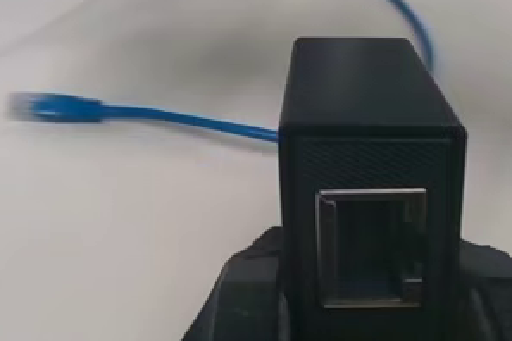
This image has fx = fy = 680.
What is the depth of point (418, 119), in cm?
7.6
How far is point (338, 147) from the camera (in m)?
0.075
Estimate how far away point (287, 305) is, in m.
0.078
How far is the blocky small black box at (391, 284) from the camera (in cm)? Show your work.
Physical size ≈ 1.9 cm
Edges: (285, 284), (455, 284)
Apparent size = 455 - 285 = 170 px
Distance from the camera = focal length · physical size / apparent size = 680 · 1.9 / 170 = 7.6 cm
